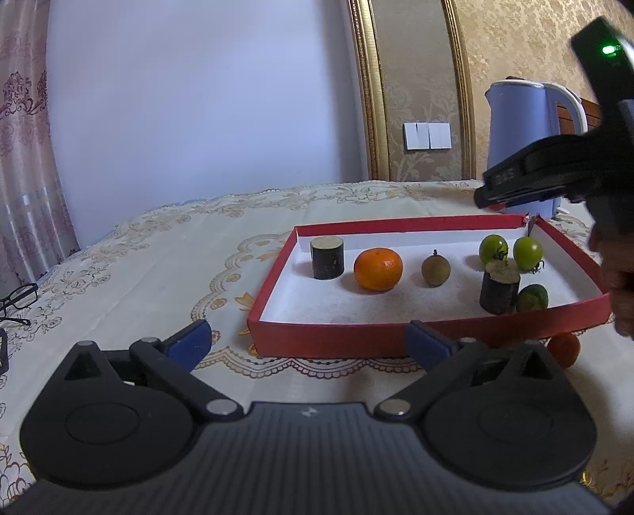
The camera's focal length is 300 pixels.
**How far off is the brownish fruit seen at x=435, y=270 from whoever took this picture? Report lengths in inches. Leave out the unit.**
10.0

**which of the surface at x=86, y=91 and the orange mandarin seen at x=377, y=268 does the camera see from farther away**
surface at x=86, y=91

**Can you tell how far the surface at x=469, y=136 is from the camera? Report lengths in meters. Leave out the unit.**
0.867

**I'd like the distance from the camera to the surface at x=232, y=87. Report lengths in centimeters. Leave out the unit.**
85.7

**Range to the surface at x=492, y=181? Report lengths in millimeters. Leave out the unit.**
153

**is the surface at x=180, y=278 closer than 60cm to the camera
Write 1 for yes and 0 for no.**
1

